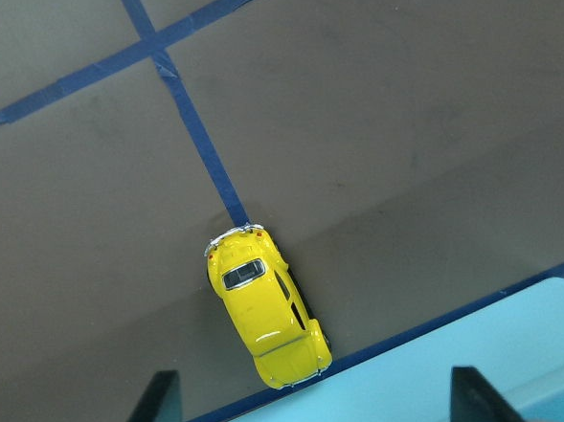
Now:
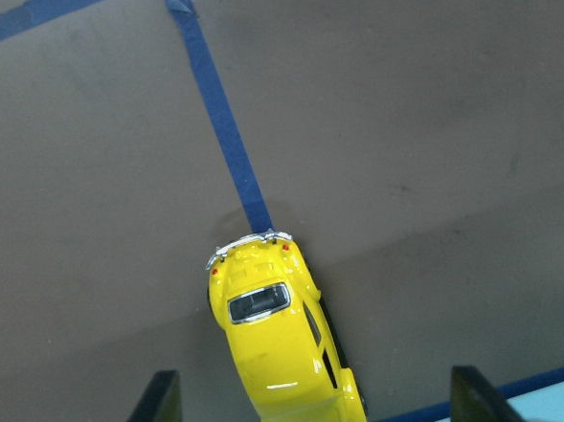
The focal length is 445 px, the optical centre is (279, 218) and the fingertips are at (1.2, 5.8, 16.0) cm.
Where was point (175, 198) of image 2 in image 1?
[177, 208]
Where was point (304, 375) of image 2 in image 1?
[279, 321]
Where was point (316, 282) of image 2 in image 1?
[284, 258]
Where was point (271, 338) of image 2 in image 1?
[254, 296]
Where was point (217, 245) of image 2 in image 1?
[211, 238]
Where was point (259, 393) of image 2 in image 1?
[250, 337]
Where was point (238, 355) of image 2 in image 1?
[233, 311]
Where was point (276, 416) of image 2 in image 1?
[264, 355]
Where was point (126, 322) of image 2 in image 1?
[149, 303]
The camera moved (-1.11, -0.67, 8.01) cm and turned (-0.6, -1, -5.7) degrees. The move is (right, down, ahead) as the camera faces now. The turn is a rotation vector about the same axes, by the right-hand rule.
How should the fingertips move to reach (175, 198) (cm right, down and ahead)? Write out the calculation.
Same point in image 1: (177, 208)
Lens distortion: small
Corrected for the turn = (177, 208) rotated by (0.6, 1, 5.7) degrees = (187, 194)
Disparity in x = 187 - 175 = 12 px
Pixels from centre = 187 - 279 = -92 px
Depth = (focal length * move right - pixels from centre * move ahead) / disparity = (445 * (-1.11) - (-92) * 8.01) / 12 = (-493.95 - (-736.92)) / 12 = 242.97 / 12 = 20.2 cm
Right of the camera = (x - centre x) * depth / focal length = (175 - 279) * 20.2 / 445 = -4.7 cm
Down from the camera = (y - centre y) * depth / focal length = (198 - 218) * 20.2 / 445 = -0.9 cm
From the fingertips = (right, down, depth) - fingertips = (-4.7, -0.9, 20.2) - (1.2, 5.8, 16.0) = (-5.9, -6.7, 4.2) cm
Between the fingers? no
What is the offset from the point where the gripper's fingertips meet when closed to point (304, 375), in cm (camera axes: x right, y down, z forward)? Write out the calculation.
Same point in image 1: (279, 321)
Lens distortion: small
Corrected for the turn = (279, 321) rotated by (0.6, 1, 5.7) degrees = (277, 316)
Disparity in y = 316 - 375 = -59 px
Pixels from centre = 316 - 218 = 98 px
Depth = (focal length * move down - pixels from centre * move ahead) / disparity = (445 * (-0.67) - 98 * 8.01) / (-59) = (-298.15 - 784.98) / (-59) = -1083.13 / (-59) = 18.4 cm
Right of the camera = (x - centre x) * depth / focal length = (304 - 279) * 18.4 / 445 = 1.0 cm
Down from the camera = (y - centre y) * depth / focal length = (375 - 218) * 18.4 / 445 = 6.5 cm
From the fingertips = (right, down, depth) - fingertips = (1.0, 6.5, 18.4) - (1.2, 5.8, 16.0) = (-0.2, 0.7, 2.4) cm
Between the fingers? no
